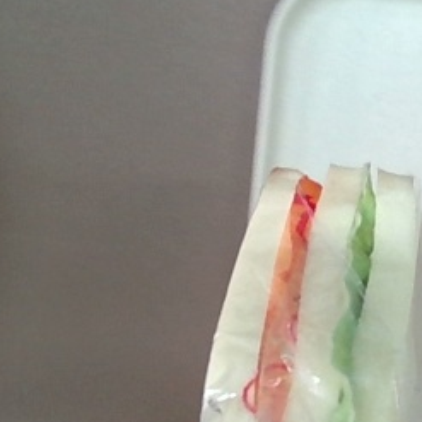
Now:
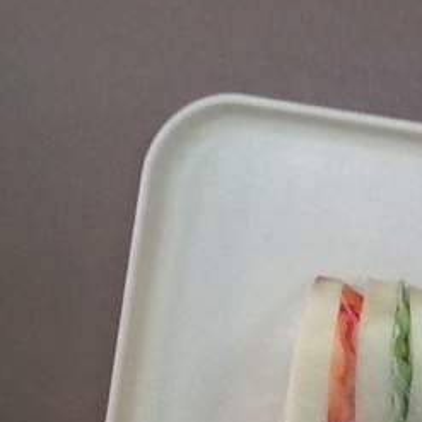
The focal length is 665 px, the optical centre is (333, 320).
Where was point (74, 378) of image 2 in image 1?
[208, 233]
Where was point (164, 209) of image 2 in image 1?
[284, 76]
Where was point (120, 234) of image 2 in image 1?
[242, 103]
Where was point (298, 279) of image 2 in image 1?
[408, 134]
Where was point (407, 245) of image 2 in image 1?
out of view
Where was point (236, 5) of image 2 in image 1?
out of view
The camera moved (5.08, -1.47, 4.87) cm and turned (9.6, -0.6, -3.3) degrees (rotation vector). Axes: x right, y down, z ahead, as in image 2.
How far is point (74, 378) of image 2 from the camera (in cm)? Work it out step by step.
Same point in image 1: (208, 233)
Lens distortion: small
Corrected for the turn = (208, 233) rotated by (-9.6, 0.6, 3.3) degrees = (218, 338)
Disparity in x = 218 - 74 = 144 px
Pixels from centre = 218 - 333 = -115 px
Depth = (focal length * move right - pixels from centre * move ahead) / disparity = (665 * 5.08 - (-115) * 4.87) / 144 = (3378.2 - (-560.05)) / 144 = 3938.25 / 144 = 27.3 cm
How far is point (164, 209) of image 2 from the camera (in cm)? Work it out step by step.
Same point in image 1: (284, 76)
Lens distortion: small
Corrected for the turn = (284, 76) rotated by (-9.6, 0.6, 3.3) degrees = (303, 194)
Disparity in x = 303 - 164 = 139 px
Pixels from centre = 303 - 333 = -30 px
Depth = (focal length * move right - pixels from centre * move ahead) / disparity = (665 * 5.08 - (-30) * 4.87) / 139 = (3378.2 - (-146.1)) / 139 = 3524.3 / 139 = 25.4 cm
